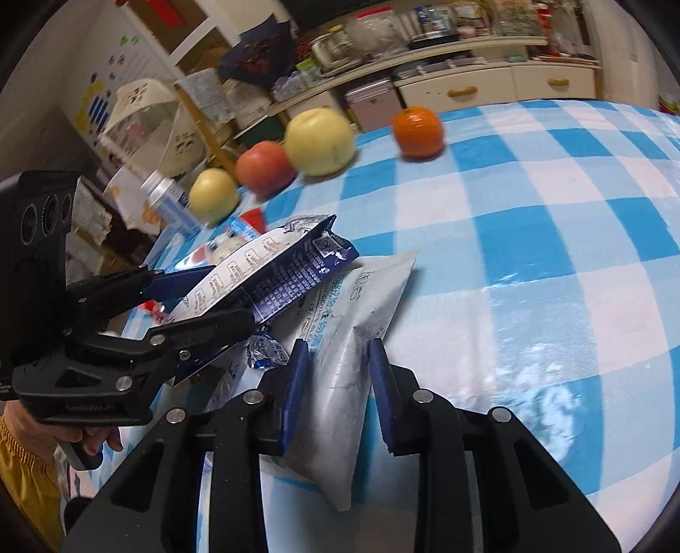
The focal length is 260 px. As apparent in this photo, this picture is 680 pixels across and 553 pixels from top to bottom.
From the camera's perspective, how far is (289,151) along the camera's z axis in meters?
0.26

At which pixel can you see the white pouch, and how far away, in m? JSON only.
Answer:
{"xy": [353, 340], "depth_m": 0.113}

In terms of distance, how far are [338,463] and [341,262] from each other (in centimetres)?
10.2

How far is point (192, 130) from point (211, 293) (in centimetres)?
135.9

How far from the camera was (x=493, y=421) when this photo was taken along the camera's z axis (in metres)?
0.06

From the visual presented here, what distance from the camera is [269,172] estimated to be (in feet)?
0.96

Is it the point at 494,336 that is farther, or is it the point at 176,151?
the point at 176,151

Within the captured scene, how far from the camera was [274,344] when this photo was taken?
0.14 m

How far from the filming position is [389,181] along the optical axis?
22.4 centimetres

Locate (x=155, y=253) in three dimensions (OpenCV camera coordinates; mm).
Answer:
(-405, -61, 463)

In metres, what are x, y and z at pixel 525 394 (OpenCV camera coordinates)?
(0.082, 0.051, 0.089)

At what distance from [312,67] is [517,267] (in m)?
1.35

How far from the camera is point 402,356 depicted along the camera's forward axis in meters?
0.13

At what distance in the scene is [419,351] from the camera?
0.13m

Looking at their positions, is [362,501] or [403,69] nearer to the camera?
[362,501]

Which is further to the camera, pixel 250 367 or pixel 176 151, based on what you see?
pixel 176 151

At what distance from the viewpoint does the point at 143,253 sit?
4.771ft

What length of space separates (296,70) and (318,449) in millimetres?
1477
